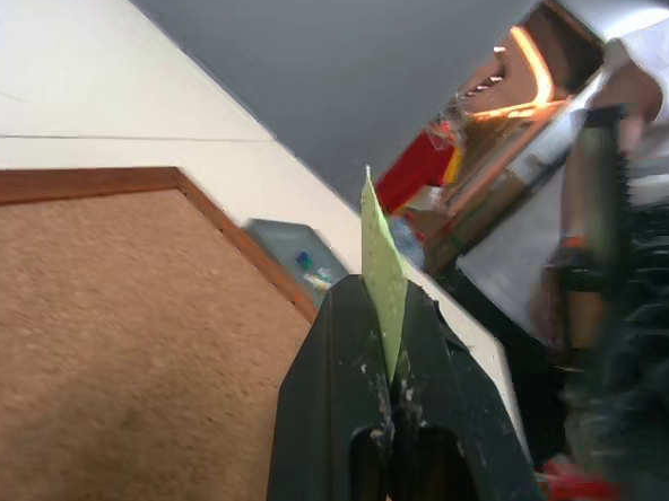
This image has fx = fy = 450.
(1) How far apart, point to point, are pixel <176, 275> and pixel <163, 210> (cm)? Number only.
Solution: 5.4
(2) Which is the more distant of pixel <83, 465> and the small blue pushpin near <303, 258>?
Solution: small blue pushpin near <303, 258>
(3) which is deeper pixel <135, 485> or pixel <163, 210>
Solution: pixel <163, 210>
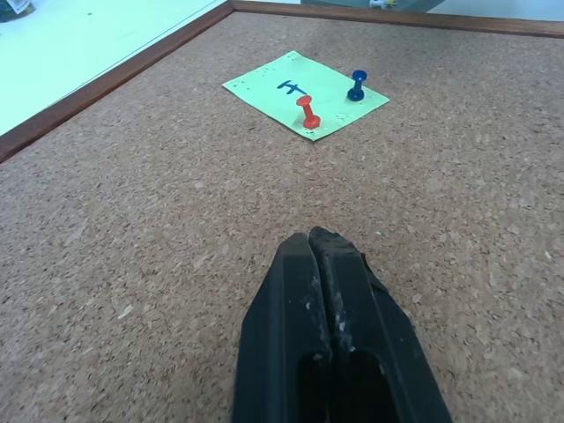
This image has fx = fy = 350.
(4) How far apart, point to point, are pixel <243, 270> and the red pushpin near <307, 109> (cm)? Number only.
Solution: 8.2
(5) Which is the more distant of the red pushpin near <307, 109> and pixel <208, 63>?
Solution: pixel <208, 63>
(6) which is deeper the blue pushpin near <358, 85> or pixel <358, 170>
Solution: blue pushpin near <358, 85>
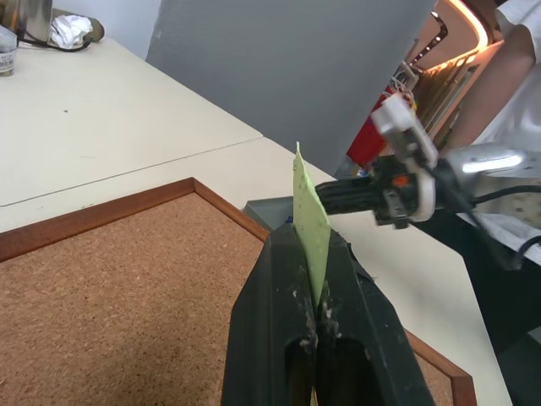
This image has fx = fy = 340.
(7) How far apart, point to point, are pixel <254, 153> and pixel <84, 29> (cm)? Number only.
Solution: 37.6
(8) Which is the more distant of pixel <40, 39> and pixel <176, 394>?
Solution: pixel <40, 39>
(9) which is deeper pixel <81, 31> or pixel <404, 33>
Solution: pixel <404, 33>
